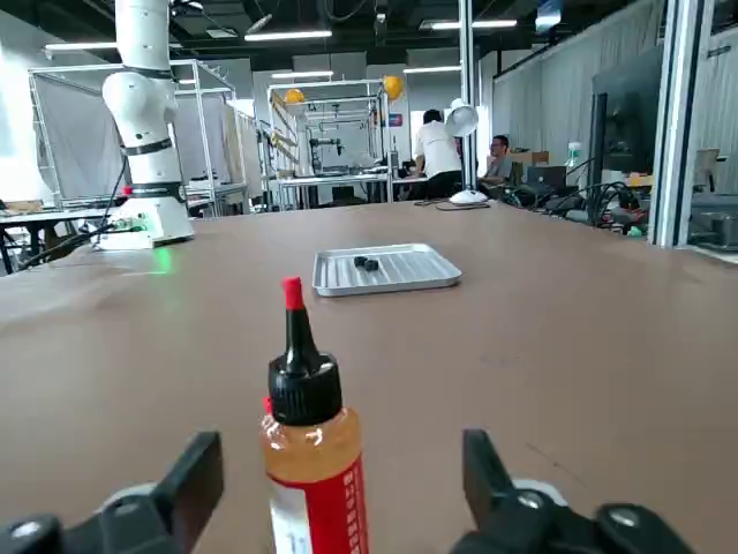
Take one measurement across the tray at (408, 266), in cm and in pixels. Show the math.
True size ~ 20.2 cm
Opposite edges: (313, 275), (451, 263)
Apparent size = sqrt((451 - 313)**2 + (275 - 263)**2) = 139 px
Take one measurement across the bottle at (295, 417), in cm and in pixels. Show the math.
True size ~ 2.9 cm
Opposite edges: (263, 420), (355, 414)
Apparent size = sqrt((355 - 263)**2 + (420 - 414)**2) = 92 px
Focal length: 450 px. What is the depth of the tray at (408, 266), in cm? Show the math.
Depth = focal length * true size / apparent size = 450 * 20.2 / 139 = 65.4 cm
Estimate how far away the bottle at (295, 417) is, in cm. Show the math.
Depth = focal length * true size / apparent size = 450 * 2.9 / 92 = 14.2 cm
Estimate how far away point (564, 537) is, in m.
0.091
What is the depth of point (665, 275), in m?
0.565
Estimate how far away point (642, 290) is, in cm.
51.5
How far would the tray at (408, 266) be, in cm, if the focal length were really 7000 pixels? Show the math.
Depth = focal length * true size / apparent size = 7000 * 20.2 / 139 = 1017.3 cm
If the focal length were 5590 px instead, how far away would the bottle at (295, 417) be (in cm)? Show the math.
Depth = focal length * true size / apparent size = 5590 * 2.9 / 92 = 176.2 cm
